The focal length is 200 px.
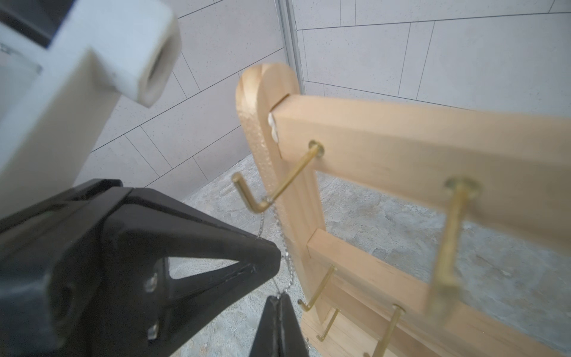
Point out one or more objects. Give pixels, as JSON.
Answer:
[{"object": "necklace", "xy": [286, 254]}]

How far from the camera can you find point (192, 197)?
0.516m

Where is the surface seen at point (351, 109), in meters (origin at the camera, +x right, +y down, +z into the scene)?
(0.023, -0.023, 0.062)

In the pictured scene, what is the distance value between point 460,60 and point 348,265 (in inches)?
15.91

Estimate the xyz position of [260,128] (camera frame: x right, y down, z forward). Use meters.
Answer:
(-0.006, -0.021, 0.075)

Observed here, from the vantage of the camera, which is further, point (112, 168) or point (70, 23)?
point (112, 168)

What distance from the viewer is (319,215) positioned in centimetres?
14.0

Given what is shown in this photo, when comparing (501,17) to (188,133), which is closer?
(501,17)

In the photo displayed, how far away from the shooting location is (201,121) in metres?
0.533

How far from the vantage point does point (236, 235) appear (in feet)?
0.333

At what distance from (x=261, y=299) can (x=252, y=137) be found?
28.8cm

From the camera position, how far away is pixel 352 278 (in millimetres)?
126

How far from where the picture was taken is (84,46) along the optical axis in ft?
0.223

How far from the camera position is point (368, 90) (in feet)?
1.557

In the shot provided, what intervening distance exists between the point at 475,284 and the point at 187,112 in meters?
0.614

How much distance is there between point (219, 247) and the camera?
0.091m

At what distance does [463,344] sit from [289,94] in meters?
0.130

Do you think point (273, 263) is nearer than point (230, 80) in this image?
Yes
